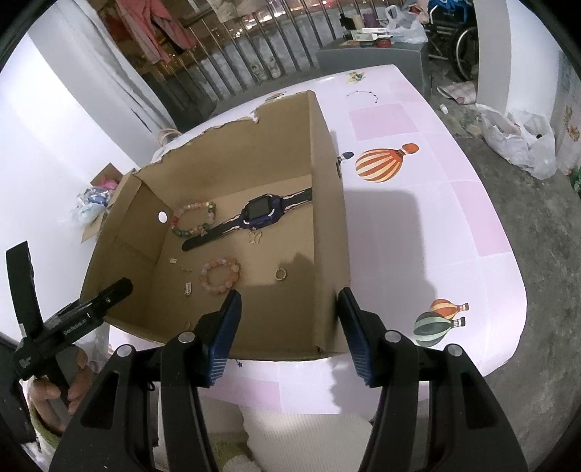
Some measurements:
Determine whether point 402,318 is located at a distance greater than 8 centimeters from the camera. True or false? true
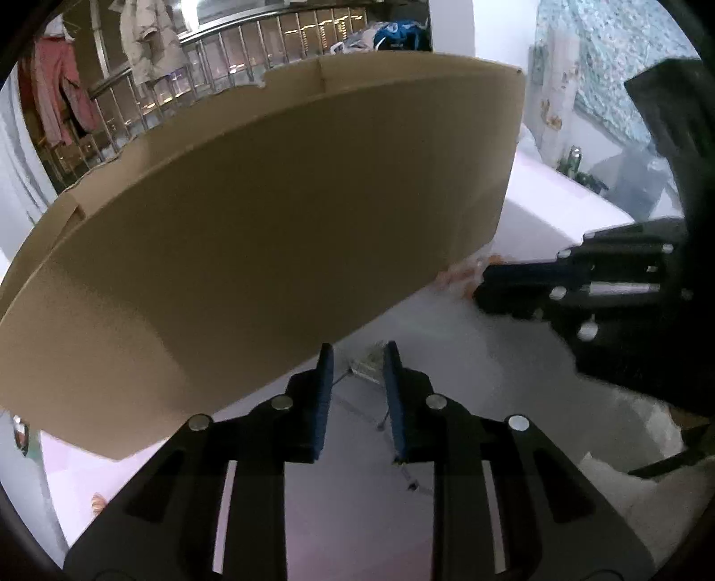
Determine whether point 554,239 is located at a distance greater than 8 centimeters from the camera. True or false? true
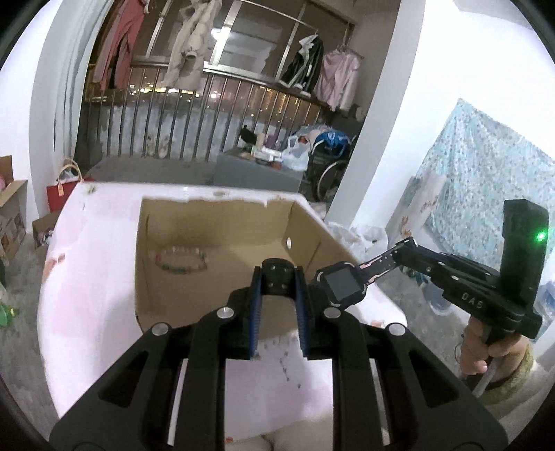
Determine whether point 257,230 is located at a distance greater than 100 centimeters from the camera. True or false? false
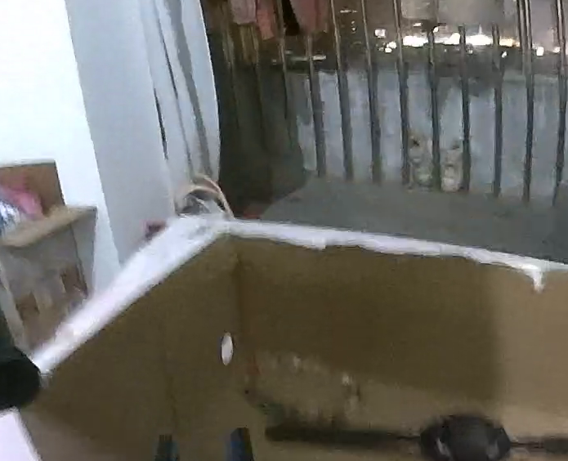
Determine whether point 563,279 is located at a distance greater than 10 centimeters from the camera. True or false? true
